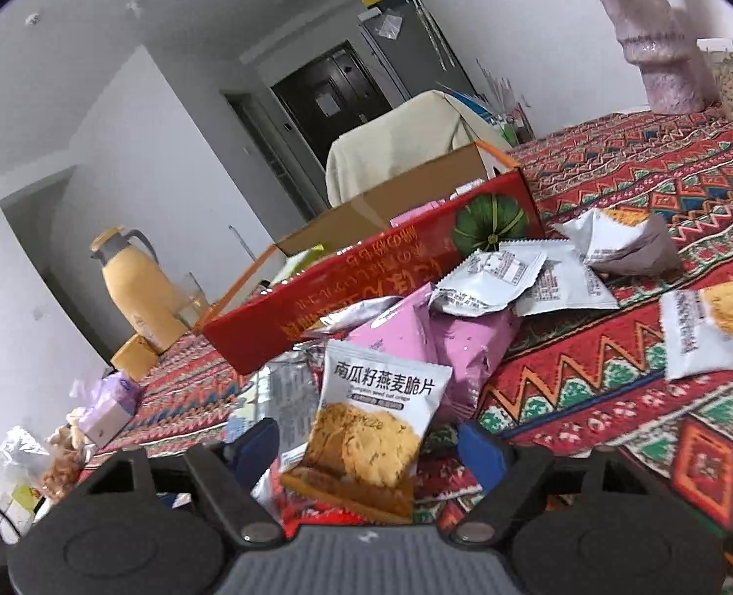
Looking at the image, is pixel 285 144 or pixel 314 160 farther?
pixel 314 160

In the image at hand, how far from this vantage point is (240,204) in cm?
266.1

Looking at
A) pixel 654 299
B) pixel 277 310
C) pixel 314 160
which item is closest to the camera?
pixel 654 299

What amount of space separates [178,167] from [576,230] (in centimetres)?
301.1

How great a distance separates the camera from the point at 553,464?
0.08 meters

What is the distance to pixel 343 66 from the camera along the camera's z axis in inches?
152.19

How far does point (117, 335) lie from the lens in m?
3.42

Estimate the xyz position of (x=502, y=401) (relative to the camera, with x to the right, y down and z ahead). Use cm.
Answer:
(6.6, 4.9, 16.3)

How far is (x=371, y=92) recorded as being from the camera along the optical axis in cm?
401.3

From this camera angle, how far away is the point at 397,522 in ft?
0.42

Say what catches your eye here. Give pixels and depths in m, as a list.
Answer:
- pink packet [447,338]: 0.193 m
- red box [369,288]: 0.282 m

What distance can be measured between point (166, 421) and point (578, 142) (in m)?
0.67

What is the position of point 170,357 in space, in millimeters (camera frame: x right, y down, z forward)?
(-379, 108, 629)

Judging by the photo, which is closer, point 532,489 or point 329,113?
point 532,489

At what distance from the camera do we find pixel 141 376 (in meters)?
0.64

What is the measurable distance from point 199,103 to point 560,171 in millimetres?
3077

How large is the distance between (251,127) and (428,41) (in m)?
1.94

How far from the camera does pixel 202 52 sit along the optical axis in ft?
9.38
